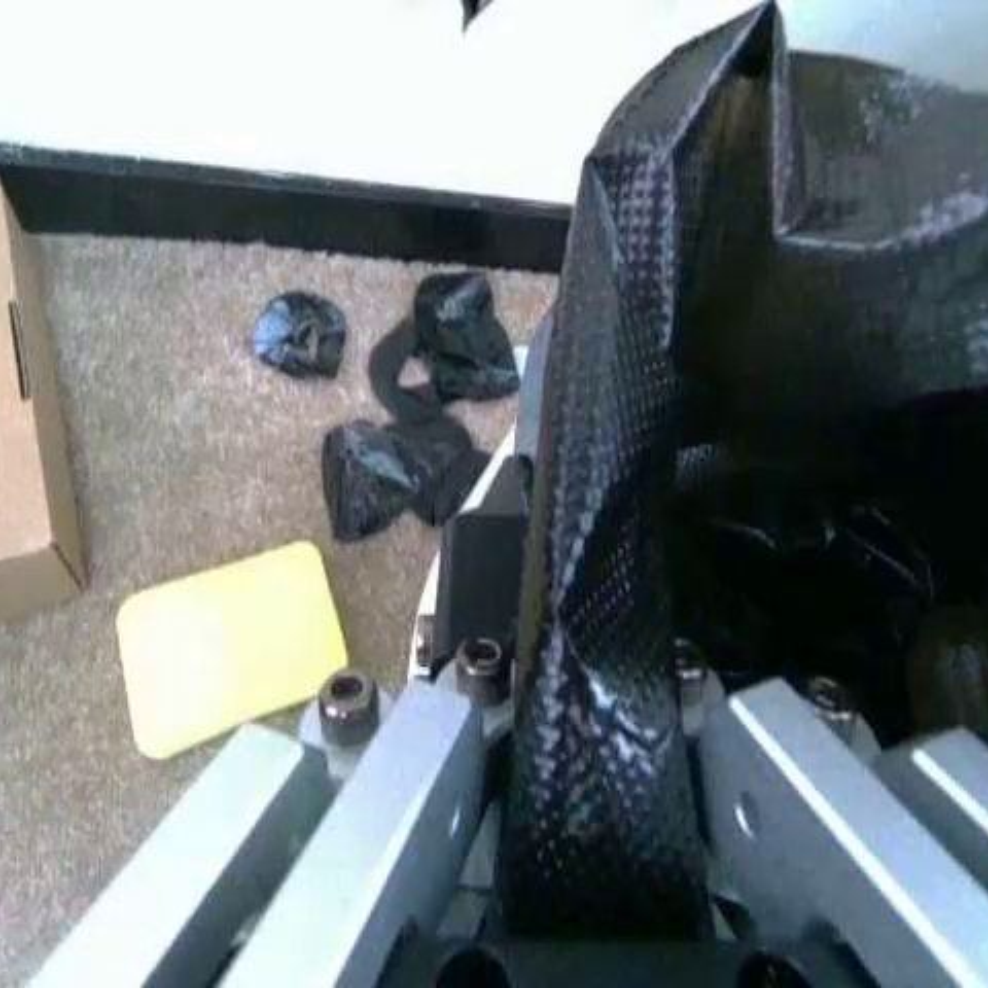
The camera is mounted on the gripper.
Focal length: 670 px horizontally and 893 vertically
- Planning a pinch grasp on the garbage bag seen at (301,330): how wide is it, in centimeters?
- Probably around 5.9 cm.
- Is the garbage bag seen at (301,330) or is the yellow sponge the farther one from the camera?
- The garbage bag lies farther out.
